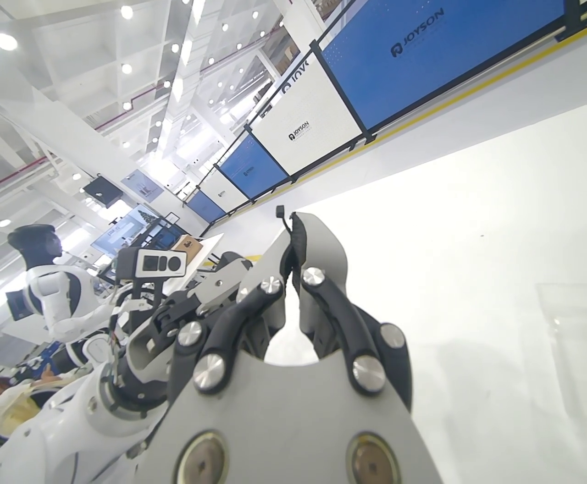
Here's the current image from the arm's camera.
the spot at (266, 34) distance from lens	18.0 feet
distance camera to the spot at (517, 63)	4.8 feet
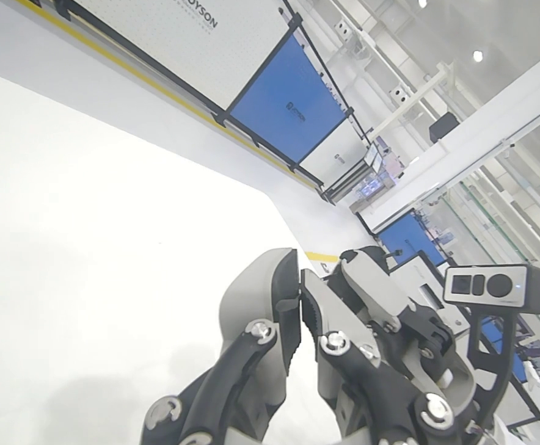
the spot at (195, 52) distance from lens	6.8 feet
distance camera to the spot at (71, 123)	1.3 feet
